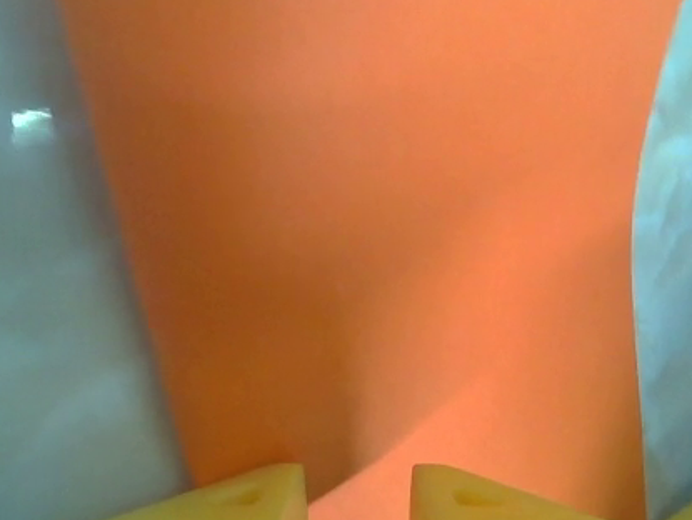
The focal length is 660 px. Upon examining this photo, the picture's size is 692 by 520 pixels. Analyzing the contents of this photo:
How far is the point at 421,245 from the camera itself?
0.102 metres

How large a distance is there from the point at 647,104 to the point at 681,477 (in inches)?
4.05

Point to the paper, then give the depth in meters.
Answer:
(379, 149), 0.093 meters

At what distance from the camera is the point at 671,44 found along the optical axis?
130mm

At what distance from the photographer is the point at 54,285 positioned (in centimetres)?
7.0

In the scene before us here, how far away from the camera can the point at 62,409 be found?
74 mm

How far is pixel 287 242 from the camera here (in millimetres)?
87

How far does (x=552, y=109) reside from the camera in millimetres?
114

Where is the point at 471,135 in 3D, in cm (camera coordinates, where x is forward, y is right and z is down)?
(10.3, 2.0, -2.0)

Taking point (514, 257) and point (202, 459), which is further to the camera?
point (514, 257)

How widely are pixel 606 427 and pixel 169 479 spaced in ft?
0.332

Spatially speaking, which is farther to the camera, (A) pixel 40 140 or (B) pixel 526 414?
(B) pixel 526 414

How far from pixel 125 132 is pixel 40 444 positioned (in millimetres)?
36

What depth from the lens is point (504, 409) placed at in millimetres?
123

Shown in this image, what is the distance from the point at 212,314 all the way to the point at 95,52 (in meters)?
0.033

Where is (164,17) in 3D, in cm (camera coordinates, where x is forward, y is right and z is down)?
(7.1, -2.0, -2.6)

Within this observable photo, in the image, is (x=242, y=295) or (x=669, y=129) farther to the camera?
(x=669, y=129)

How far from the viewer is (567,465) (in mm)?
139
